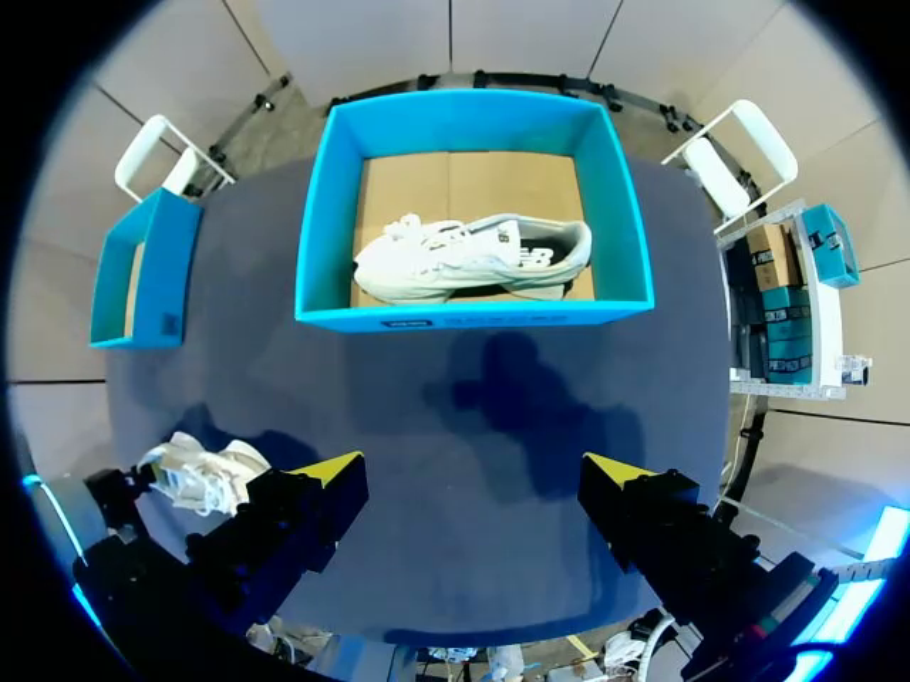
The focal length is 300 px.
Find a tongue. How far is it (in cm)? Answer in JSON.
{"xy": [501, 240], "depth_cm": 30.3}
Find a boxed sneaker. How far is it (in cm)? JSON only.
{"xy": [444, 155], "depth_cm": 41.1}
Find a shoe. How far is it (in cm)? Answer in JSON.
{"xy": [418, 263], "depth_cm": 31.9}
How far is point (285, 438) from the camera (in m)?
0.389
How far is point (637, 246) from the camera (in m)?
0.285
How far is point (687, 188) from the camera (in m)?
0.435
